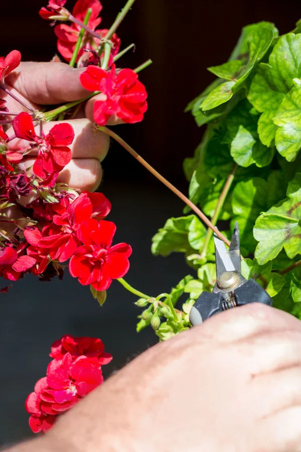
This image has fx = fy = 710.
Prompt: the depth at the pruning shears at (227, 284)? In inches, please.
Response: Around 19.0 in.

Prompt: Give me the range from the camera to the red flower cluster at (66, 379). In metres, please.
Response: Around 0.521 m.

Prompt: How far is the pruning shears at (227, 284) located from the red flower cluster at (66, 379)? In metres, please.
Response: Around 0.141 m.

